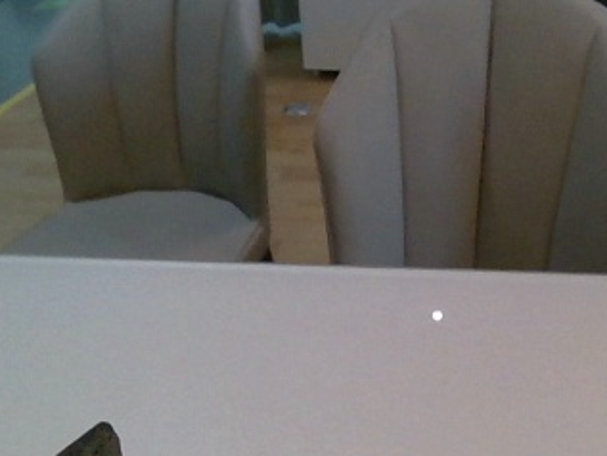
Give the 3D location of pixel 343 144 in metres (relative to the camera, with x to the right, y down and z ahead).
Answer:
(0.056, -0.111, 1.041)

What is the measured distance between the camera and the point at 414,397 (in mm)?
625

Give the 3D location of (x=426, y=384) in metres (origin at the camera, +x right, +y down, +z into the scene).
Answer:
(0.105, 0.134, 0.639)

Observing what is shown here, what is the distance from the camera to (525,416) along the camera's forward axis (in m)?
0.594

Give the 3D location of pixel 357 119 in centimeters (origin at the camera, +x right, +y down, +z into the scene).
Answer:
(7.4, -14.4, 103.8)

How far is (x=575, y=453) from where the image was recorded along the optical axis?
55.4 centimetres

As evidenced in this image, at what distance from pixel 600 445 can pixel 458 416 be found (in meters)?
0.112

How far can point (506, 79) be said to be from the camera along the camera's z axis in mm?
1025

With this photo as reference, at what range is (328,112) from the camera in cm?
104.0

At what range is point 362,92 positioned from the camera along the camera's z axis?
3.391ft

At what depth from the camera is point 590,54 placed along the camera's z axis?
3.237 ft

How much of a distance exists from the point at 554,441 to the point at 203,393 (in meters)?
0.291

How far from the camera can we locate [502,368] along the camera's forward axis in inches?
25.58

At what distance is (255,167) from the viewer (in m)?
1.433
